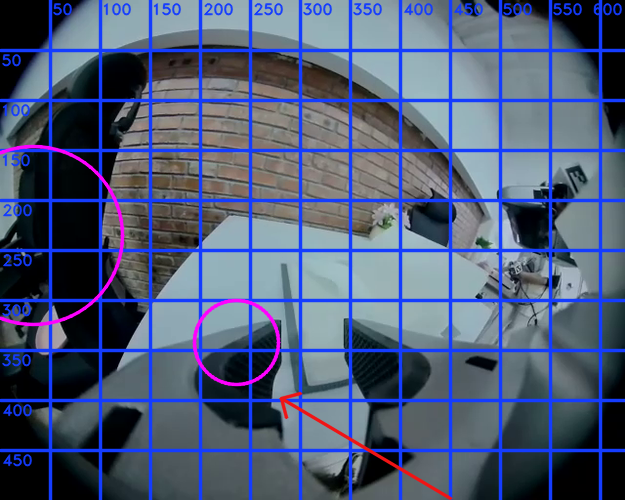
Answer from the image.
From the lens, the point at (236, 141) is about 44.7 cm away.
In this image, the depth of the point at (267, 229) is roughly 45.6 cm.
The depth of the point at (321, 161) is 57.6 cm.
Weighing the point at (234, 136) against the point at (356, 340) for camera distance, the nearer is the point at (356, 340).
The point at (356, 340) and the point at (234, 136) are 68.0 cm apart.
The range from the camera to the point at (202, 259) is 22.2 cm.
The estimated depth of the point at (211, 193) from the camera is 49.7 cm.
